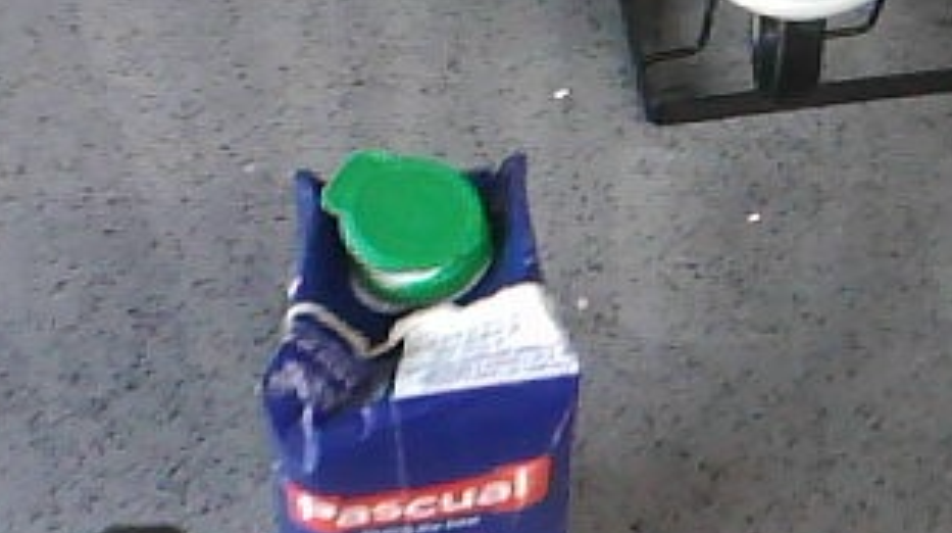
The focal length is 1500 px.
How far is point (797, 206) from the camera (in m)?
0.579
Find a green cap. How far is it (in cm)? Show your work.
Location: (411, 209)
Edge pixels: (373, 150), (453, 295)
Size in pixels = √((453 − 373)² + (295 − 150)²) = 166 px
Actual size ≈ 3.8 cm
Distance = focal length × actual size ÷ size in pixels = 1500 × 3.8 ÷ 166 = 34.3 cm
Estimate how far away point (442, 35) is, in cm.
61.1
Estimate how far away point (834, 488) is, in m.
0.516
